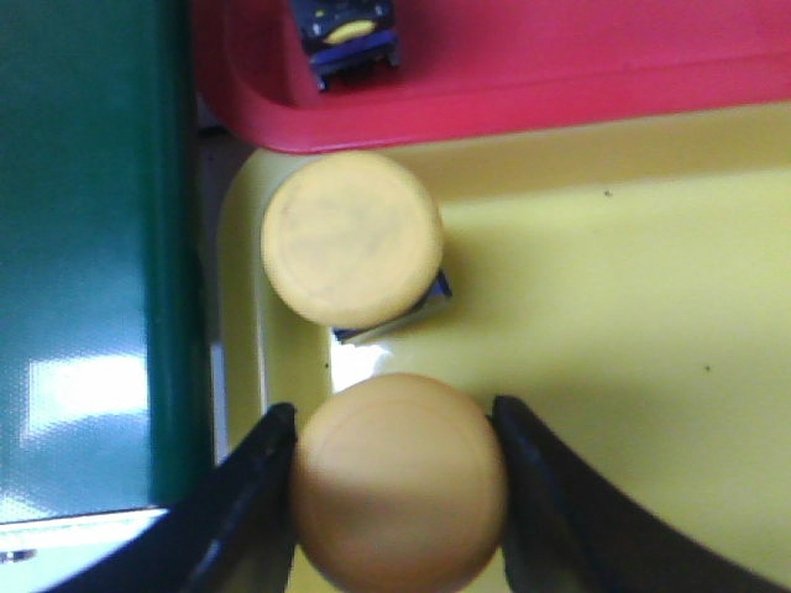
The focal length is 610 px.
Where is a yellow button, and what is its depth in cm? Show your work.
Pixel: (352, 225)
Edge pixels: (270, 281), (432, 200)
Apparent span = sqrt((432 - 270)**2 + (281 - 200)**2) = 181 px
Real span ~ 3.8 cm
Depth = focal length * real span / apparent span = 610 * 3.8 / 181 = 12.8 cm
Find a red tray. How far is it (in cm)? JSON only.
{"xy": [507, 64], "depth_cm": 20.6}
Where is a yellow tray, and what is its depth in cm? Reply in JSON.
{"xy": [619, 252], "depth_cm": 19.6}
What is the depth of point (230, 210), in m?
0.18
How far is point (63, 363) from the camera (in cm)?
13.1
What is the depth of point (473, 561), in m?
0.10
